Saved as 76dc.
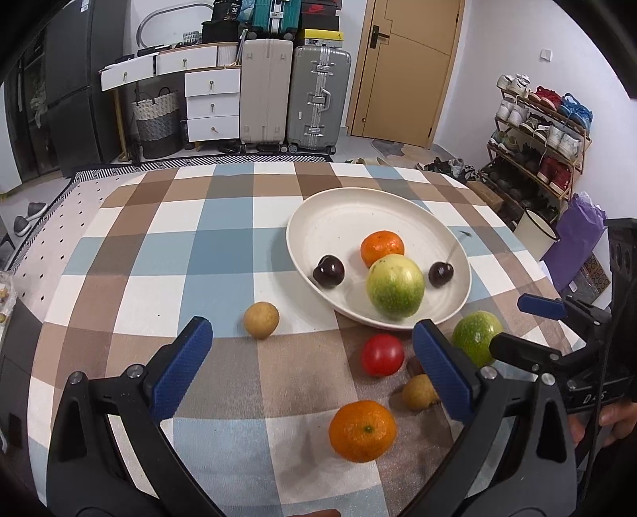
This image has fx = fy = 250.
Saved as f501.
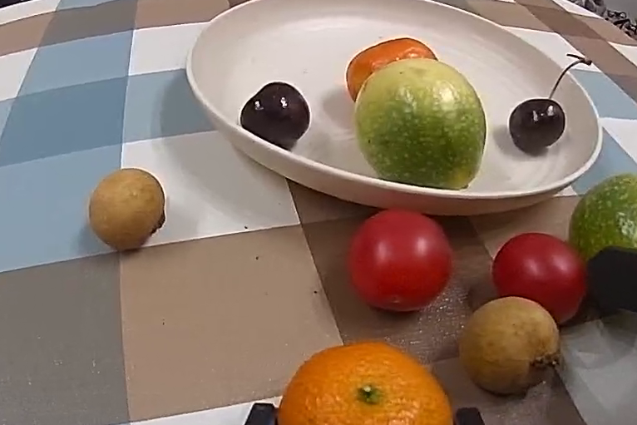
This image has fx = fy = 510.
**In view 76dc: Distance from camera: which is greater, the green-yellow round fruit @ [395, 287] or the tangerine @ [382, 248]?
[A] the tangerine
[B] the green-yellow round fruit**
[A] the tangerine

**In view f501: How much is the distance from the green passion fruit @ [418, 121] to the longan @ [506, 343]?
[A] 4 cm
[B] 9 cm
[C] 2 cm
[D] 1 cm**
[B] 9 cm

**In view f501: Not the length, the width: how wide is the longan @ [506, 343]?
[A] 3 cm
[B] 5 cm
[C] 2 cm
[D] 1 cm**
[A] 3 cm

